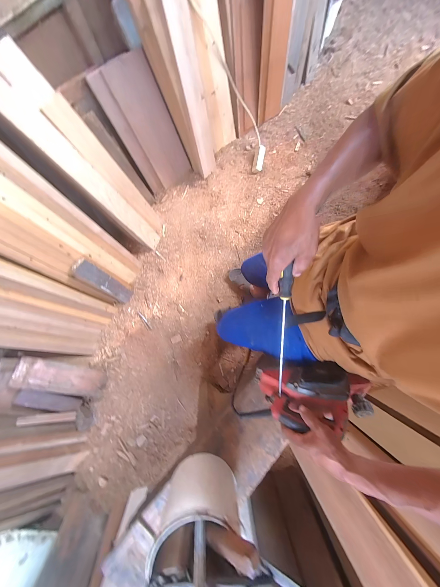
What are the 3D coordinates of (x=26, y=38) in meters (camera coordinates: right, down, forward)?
(-0.705, -0.928, 0.757)

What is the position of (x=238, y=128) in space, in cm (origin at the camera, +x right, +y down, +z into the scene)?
(11.8, -106.3, 134.2)

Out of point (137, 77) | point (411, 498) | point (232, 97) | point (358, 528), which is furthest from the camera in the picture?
point (232, 97)

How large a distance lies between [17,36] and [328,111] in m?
1.715

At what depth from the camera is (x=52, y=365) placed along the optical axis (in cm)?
99.5

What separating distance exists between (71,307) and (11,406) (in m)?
0.481

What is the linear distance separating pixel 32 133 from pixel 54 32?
478mm

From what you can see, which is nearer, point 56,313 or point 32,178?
point 32,178

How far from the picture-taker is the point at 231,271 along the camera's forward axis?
1228 millimetres

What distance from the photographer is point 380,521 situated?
542mm

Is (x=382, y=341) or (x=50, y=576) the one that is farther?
(x=50, y=576)

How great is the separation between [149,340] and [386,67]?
8.774ft

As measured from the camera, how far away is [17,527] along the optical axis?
0.891 m

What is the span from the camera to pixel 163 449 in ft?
3.470

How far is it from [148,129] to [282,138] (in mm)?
896

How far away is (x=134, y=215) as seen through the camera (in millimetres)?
1069

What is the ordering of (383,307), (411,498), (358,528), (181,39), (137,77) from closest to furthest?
(383,307) < (411,498) < (358,528) < (181,39) < (137,77)

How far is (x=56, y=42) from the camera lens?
0.819 m

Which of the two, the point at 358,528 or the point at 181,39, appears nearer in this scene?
the point at 358,528

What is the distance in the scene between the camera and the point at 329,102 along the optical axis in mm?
1501

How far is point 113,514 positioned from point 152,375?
595 mm

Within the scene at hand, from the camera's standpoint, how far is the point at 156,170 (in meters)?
1.246

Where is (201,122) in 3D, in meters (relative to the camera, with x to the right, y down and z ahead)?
(-0.099, -0.929, 1.127)
